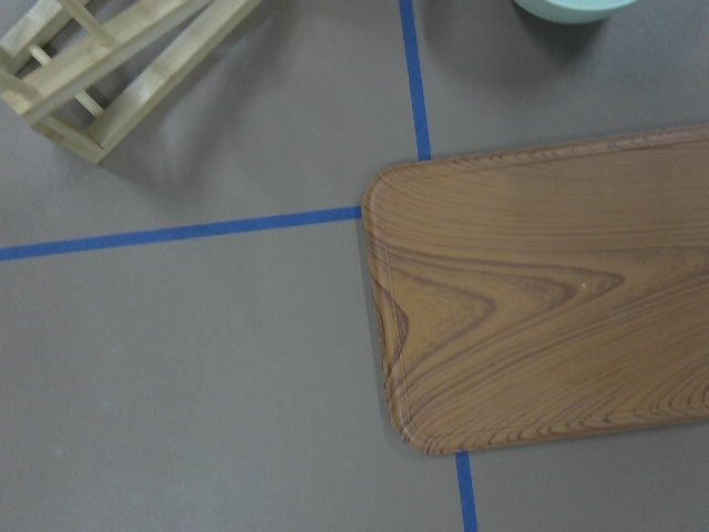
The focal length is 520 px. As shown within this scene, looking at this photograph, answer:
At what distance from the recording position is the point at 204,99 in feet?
1.328

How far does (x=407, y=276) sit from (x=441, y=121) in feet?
0.409

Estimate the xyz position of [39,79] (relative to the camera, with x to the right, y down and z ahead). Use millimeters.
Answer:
(-190, -114, 308)

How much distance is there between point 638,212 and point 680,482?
0.199 meters

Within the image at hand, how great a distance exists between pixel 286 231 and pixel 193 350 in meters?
0.115

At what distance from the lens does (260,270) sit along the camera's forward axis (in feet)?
1.293

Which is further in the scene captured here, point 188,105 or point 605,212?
point 188,105

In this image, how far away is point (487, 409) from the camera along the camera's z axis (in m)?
0.371

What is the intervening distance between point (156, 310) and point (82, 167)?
0.419 ft

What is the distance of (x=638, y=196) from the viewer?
37.9 cm

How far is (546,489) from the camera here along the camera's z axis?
0.375m

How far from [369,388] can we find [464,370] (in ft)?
0.234

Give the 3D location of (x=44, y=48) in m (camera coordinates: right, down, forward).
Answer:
(-0.249, -0.178, 0.412)

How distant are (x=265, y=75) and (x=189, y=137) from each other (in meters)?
0.077

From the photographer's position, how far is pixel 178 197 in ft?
1.312

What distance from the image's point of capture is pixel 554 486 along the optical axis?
1.232 ft

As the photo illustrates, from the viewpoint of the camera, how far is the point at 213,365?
1.279 ft

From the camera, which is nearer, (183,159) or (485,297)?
(485,297)

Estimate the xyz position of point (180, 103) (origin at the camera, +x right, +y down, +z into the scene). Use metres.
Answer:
(-0.138, -0.130, 0.405)

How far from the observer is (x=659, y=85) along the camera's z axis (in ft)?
1.292
